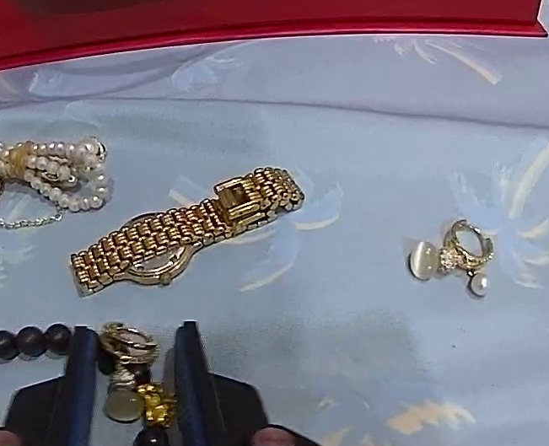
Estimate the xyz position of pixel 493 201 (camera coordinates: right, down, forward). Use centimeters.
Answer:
(6.9, -0.6, 15.3)

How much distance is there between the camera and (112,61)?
204mm

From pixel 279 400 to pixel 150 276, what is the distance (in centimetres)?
4.9

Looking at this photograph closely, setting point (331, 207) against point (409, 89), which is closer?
point (331, 207)

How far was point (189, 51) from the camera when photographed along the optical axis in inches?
8.04

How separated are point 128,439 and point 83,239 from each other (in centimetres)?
6.4

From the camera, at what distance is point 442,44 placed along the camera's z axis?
20.3 cm

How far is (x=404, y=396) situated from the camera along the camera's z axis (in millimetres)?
120

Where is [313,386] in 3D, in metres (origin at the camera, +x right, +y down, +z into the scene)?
(0.011, 0.039, 0.122)

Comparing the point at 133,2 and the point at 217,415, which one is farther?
the point at 133,2

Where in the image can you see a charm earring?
[457,252]

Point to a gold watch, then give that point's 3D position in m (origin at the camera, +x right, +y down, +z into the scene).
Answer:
[183, 229], at (-0.025, 0.002, 0.144)

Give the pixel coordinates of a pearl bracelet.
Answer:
[32, 172]

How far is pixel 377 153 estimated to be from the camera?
16.5cm

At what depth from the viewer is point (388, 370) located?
0.124m

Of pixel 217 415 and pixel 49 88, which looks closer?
pixel 217 415

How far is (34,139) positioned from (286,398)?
0.407 ft

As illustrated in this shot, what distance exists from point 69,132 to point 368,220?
10.6 centimetres

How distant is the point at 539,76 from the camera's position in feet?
0.625

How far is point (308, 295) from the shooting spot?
0.450 ft
